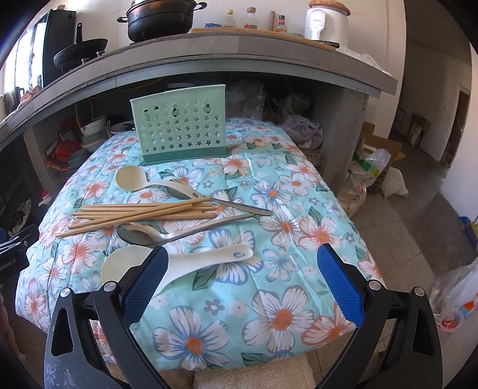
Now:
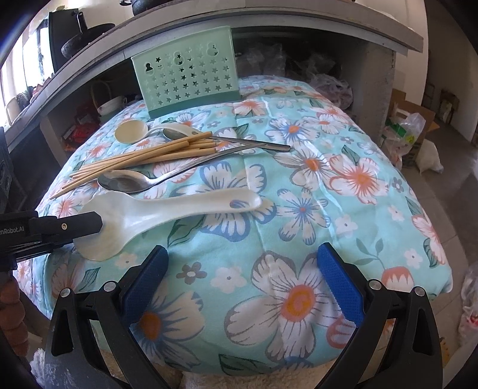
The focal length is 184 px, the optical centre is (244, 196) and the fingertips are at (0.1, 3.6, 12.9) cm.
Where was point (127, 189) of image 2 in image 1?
[143, 242]
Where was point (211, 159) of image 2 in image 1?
[215, 225]
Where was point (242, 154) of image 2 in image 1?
[237, 222]
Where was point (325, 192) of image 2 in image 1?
[295, 248]
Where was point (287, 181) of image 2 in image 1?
[269, 243]
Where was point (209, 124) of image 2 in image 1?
[204, 184]
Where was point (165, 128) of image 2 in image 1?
[167, 186]
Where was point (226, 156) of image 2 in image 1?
[225, 223]
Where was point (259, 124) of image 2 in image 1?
[245, 187]
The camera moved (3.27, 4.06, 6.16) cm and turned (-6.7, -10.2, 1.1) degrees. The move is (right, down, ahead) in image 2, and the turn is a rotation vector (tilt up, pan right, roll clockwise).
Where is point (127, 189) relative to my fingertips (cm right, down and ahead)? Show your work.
Same point in image 1: (143, 242)
Lens distortion: too large to triangulate
Depth: about 15.4 cm
Right of the camera: about -11.5 cm
Down from the camera: about -0.7 cm
Offset = (right, down, depth) - fingertips = (-11.5, -0.7, 15.4) - (0.1, 3.6, 12.9) = (-11.6, -4.3, 2.5) cm
Is that point where the fingertips would close? no
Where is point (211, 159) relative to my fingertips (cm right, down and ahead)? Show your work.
Same point in image 1: (215, 225)
Lens distortion: small
With the camera's turn undone = (215, 225) rotated by (6.7, 10.2, -1.1) degrees = (249, 203)
Parallax in y = 203 - 159 = 44 px
Pixels from centre = 203 - 196 = 7 px
Depth = (focal length * move down - pixels from centre * move ahead) / parallax = (184 * 4.06 - 7 * 6.16) / 44 = (747.04 - 43.12) / 44 = 703.92 / 44 = 16.0 cm
Right of the camera = (x - centre x) * depth / focal length = (211 - 244) * 16.0 / 184 = -2.9 cm
Down from the camera = (y - centre y) * depth / focal length = (159 - 196) * 16.0 / 184 = -3.2 cm
Offset = (right, down, depth) - fingertips = (-2.9, -3.2, 16.0) - (0.1, 3.6, 12.9) = (-3.0, -6.8, 3.1) cm
Is that point where the fingertips would close? no
